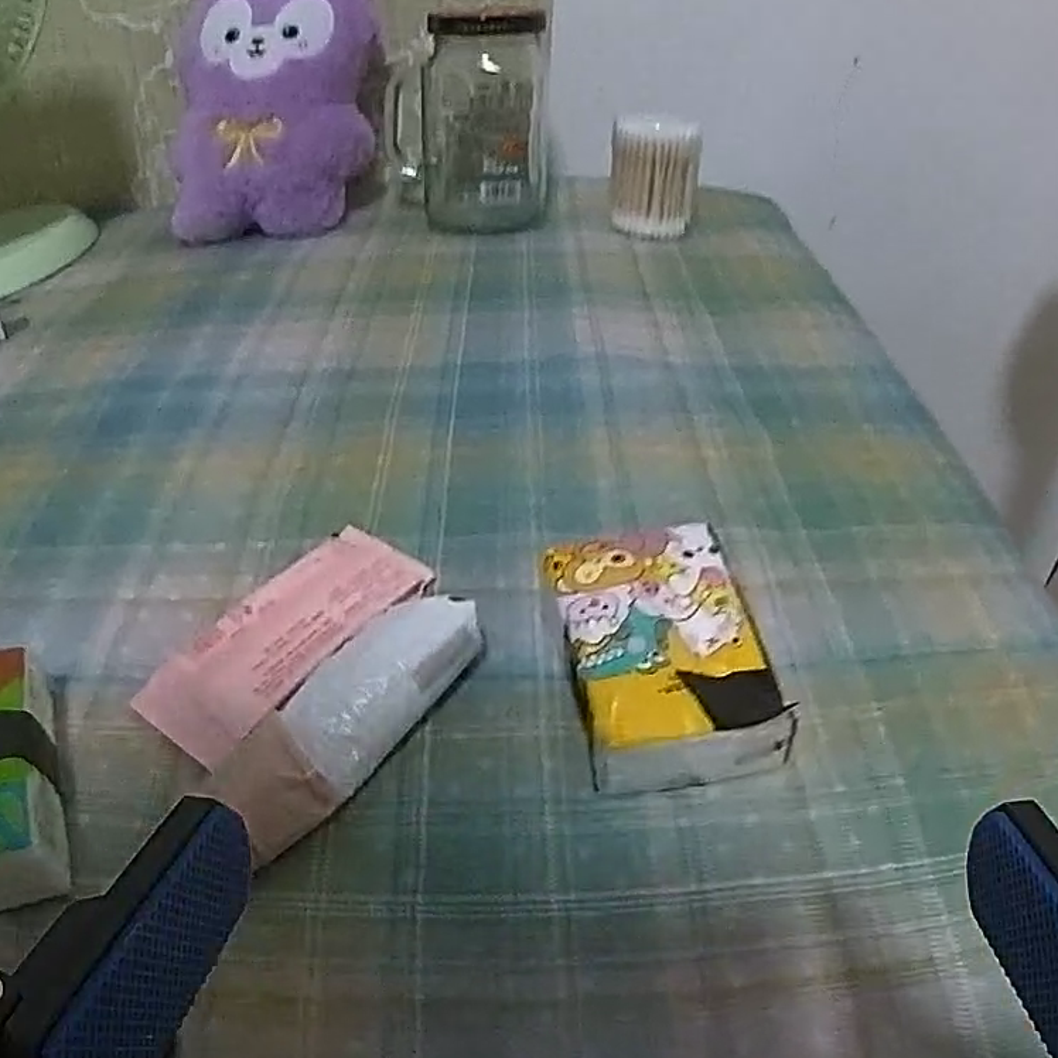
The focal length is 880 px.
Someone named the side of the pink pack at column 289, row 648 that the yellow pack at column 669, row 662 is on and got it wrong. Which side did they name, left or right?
left

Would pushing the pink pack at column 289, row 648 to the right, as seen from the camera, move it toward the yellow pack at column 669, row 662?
yes

